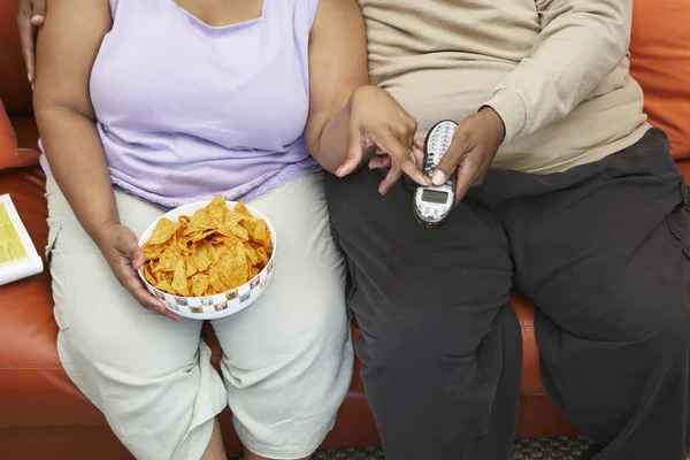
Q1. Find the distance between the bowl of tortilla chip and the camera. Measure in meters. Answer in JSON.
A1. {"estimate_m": 1.68}

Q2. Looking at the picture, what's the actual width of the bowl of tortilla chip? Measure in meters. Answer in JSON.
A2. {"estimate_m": 0.24}

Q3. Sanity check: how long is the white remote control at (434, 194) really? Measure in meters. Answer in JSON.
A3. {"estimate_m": 0.18}

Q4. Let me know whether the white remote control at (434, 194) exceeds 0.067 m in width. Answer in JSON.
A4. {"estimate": false}

